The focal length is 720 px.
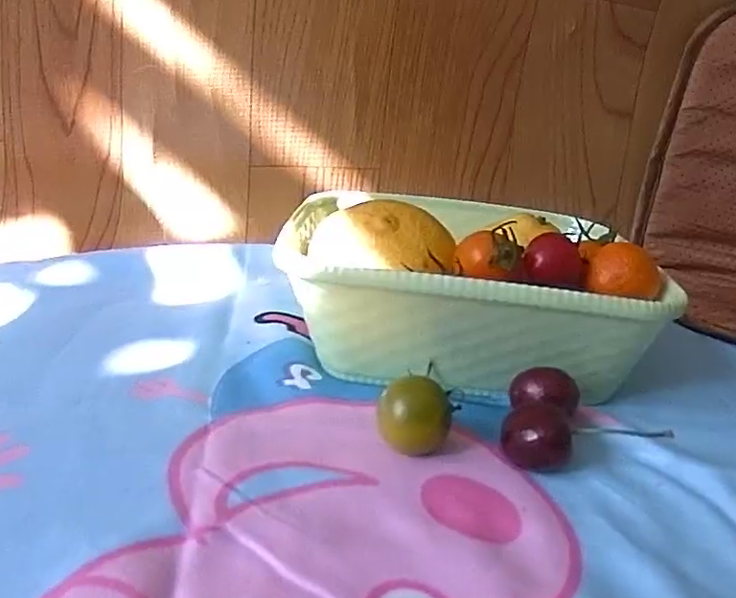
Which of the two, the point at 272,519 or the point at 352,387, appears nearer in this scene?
the point at 272,519

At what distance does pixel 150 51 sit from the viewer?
1.469 feet

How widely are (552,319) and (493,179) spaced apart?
25.6 centimetres

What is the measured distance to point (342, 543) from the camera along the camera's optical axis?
201 mm

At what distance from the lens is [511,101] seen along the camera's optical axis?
484 mm

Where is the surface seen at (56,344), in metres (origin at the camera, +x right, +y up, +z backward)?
(-0.148, -0.016, -0.317)

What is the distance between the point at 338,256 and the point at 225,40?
0.23 metres

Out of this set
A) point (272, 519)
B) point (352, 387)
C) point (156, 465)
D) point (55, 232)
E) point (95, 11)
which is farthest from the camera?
point (55, 232)

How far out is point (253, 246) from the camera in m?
0.45

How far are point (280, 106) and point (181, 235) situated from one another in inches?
4.42

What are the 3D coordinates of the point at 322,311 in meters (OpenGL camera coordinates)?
(-0.018, -0.005, -0.284)

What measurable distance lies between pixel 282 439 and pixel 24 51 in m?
0.36

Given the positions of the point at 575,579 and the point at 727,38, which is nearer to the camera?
the point at 575,579

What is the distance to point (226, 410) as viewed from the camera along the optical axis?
0.883 feet

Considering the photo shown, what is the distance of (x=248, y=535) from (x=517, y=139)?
0.38 metres

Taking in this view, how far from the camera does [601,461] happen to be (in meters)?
0.25

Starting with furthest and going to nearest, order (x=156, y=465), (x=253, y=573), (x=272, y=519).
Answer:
(x=156, y=465)
(x=272, y=519)
(x=253, y=573)

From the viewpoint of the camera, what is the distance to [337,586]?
0.607 ft

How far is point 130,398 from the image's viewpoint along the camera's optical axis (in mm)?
272

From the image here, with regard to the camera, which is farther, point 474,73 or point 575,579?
point 474,73

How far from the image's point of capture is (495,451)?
255mm

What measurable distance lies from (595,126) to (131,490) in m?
0.41

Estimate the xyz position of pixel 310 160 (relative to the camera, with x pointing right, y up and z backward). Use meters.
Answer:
(-0.040, 0.098, -0.493)
